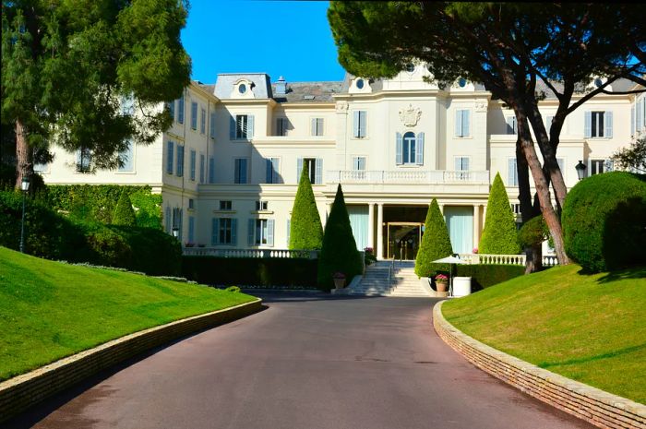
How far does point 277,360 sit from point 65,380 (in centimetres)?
419

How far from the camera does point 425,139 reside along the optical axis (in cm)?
5281

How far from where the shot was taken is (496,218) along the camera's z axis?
4328cm

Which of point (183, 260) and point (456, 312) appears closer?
point (456, 312)

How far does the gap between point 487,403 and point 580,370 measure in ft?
5.07

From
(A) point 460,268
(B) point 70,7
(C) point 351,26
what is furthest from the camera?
(A) point 460,268

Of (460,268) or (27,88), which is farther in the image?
(460,268)

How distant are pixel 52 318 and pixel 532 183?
4522 cm

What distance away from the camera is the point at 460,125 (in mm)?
53531

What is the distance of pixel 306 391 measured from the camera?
976cm

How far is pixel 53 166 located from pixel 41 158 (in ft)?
57.0

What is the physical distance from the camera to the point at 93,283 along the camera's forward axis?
667 inches

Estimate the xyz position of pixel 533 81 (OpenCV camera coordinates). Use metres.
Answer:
(6.62, -4.17, 23.52)

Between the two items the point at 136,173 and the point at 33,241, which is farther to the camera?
the point at 136,173

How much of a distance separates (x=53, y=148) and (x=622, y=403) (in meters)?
43.6

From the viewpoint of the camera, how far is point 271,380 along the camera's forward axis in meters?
10.6

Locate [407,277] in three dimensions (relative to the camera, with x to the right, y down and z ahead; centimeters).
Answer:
(459, 341, 4069)

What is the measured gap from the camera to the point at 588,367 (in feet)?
32.9

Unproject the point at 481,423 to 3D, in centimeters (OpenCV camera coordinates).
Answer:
(171, 226, 811)

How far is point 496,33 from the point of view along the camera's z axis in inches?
778

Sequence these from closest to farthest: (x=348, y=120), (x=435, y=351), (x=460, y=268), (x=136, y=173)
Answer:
1. (x=435, y=351)
2. (x=460, y=268)
3. (x=136, y=173)
4. (x=348, y=120)

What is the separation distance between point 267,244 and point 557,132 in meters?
33.1

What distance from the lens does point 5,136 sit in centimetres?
3119
